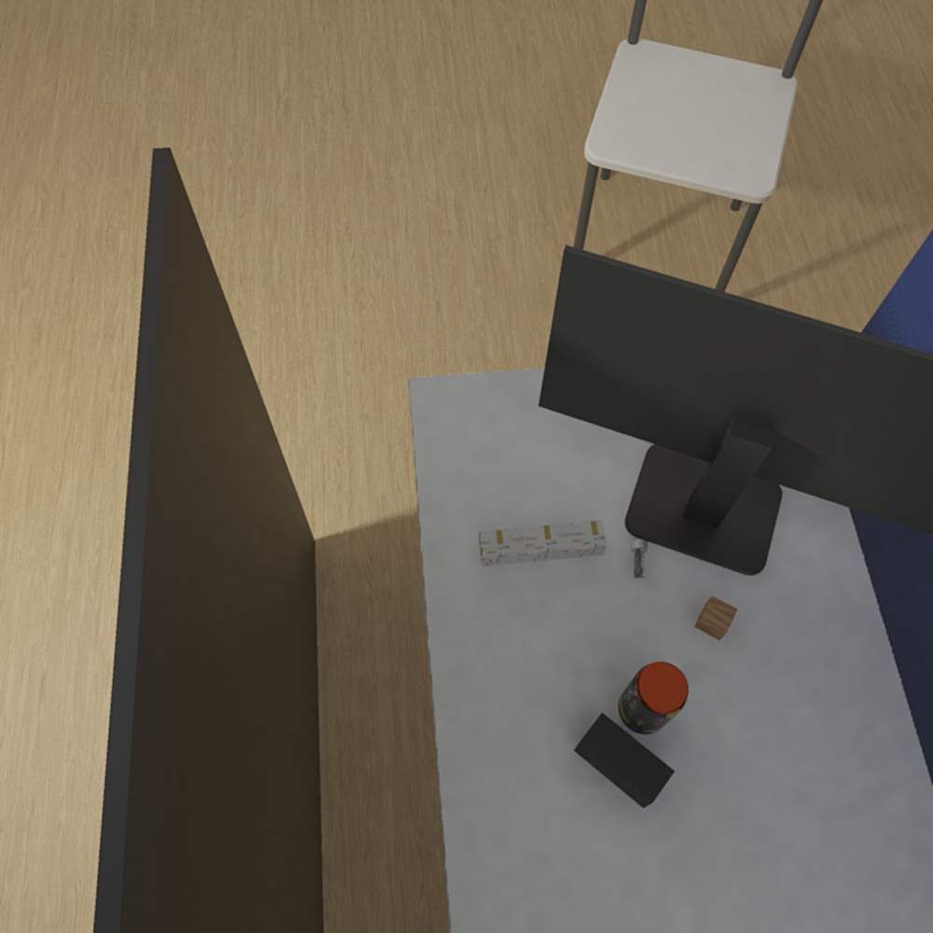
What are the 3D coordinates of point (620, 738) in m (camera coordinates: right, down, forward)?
(0.203, 0.358, 1.214)

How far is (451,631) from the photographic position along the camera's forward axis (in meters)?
1.34

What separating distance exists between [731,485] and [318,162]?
72.96 inches

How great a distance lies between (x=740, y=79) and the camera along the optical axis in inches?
86.90

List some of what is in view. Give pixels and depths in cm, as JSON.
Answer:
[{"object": "box", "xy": [624, 760], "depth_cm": 120.1}, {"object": "monitor", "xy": [737, 407], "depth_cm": 116.5}]

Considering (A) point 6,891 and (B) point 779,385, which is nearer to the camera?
(B) point 779,385

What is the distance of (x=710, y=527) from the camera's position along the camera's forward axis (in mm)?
1411

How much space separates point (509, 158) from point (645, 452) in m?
1.52

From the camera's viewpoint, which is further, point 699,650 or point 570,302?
point 699,650

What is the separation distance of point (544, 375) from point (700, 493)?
292 millimetres

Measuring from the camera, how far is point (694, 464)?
4.786ft

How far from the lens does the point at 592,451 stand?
1.48 meters

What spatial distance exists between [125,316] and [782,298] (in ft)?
5.77

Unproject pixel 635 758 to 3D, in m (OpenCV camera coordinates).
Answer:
(0.221, 0.381, 1.203)

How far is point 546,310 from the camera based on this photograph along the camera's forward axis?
8.084ft

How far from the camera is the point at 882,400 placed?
3.458 feet

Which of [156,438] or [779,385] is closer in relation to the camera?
[156,438]

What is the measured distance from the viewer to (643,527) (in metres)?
1.41
